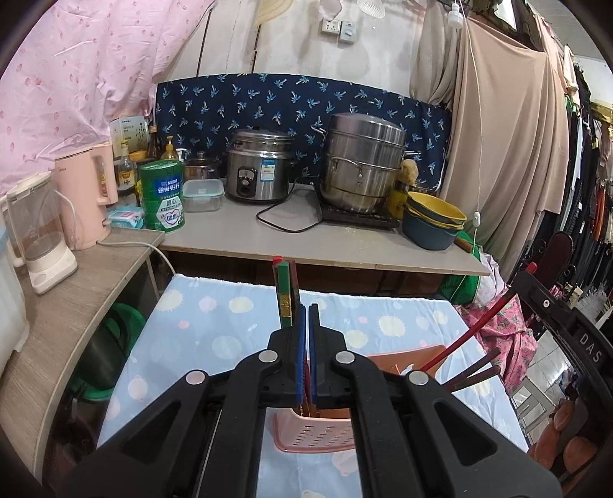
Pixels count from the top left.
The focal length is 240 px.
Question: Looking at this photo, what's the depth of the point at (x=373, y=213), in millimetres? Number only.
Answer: 801

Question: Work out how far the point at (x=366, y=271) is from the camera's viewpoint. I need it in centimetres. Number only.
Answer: 72.9

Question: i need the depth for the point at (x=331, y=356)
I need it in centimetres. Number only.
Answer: 8.3

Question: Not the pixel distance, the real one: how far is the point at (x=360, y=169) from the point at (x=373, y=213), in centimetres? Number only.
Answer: 18.1

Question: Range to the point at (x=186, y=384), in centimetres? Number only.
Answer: 5.8

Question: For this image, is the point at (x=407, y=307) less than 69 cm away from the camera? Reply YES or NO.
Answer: YES

